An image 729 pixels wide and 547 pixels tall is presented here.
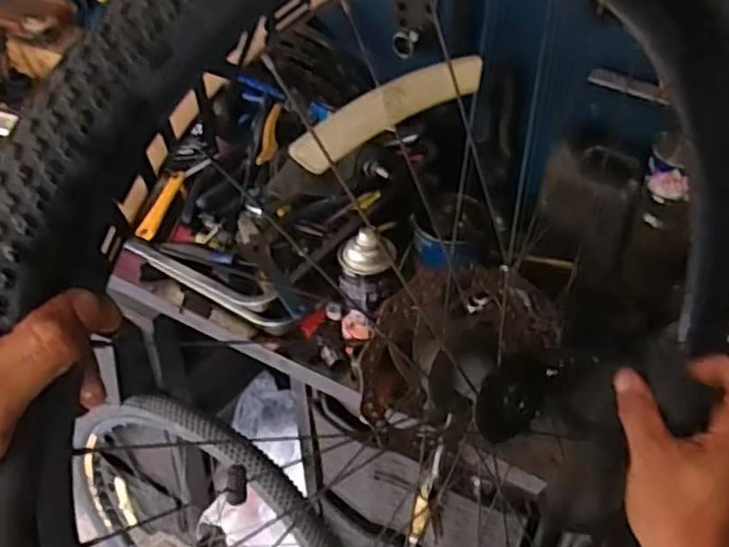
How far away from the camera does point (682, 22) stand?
48.1 centimetres

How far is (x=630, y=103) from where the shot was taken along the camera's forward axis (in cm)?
86.5

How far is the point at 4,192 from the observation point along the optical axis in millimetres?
269

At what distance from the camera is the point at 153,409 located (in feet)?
3.718

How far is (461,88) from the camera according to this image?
39.4 centimetres

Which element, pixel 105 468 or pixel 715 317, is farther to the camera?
pixel 105 468

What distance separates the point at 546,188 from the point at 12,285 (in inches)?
30.19

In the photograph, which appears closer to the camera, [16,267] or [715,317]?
[16,267]

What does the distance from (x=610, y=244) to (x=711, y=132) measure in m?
0.372

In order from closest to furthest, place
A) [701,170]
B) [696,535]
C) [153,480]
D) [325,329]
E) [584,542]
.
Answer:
[696,535], [701,170], [584,542], [325,329], [153,480]

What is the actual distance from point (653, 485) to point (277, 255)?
579 mm

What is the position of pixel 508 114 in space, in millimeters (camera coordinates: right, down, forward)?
(202, -221, 956)

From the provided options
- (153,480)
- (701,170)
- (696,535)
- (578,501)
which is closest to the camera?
(696,535)

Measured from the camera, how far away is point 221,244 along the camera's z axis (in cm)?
89.2

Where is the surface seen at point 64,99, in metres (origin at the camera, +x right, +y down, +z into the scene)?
(-0.111, -0.065, 0.271)

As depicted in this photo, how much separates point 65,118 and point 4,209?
0.041 meters

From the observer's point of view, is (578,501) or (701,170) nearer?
(578,501)

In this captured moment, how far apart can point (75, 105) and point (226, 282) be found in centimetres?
58.6

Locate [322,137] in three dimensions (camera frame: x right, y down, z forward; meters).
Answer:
(-0.021, -0.069, 0.357)

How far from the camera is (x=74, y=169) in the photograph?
0.902ft

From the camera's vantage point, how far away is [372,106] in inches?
14.60

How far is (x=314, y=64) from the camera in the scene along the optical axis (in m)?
0.771

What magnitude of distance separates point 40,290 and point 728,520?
365 millimetres
